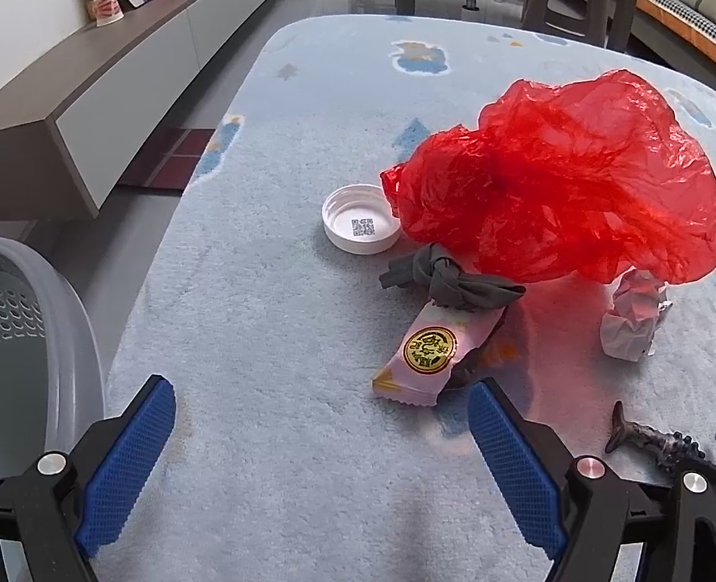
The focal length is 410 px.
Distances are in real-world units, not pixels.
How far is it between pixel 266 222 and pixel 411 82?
0.19 metres

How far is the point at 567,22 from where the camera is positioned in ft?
3.98

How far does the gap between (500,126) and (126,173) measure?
103.3 centimetres

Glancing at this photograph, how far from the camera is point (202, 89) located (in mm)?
1185

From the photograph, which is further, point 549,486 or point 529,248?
point 529,248

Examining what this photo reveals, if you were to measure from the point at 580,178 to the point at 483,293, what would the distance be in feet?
0.18

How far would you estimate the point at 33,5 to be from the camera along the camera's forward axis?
52.9 centimetres

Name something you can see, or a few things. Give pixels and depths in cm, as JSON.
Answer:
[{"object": "pink snack wrapper", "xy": [432, 352], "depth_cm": 14.0}, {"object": "long wall shelf", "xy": [121, 76], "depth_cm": 56.7}, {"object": "crumpled paper ball", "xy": [633, 316], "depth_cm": 14.5}, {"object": "white cap", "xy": [362, 217], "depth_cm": 20.9}, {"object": "crumpled red plastic bag", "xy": [565, 181], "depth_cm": 13.0}, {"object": "pale blue fuzzy table cover", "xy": [296, 560], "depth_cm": 11.7}]

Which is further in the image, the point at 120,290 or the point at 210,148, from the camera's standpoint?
the point at 120,290

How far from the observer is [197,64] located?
868mm

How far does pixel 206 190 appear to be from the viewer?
22.3cm

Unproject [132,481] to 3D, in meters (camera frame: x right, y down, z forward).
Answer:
(-0.052, 0.046, 0.079)

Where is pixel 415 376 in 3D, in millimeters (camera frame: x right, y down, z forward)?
(20, 30, 142)

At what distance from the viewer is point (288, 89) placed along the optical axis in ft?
0.97

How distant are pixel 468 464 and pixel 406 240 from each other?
11.0cm

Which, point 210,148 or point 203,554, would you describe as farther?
point 210,148

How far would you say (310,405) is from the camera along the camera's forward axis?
0.15 metres

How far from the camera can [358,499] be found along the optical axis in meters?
0.13
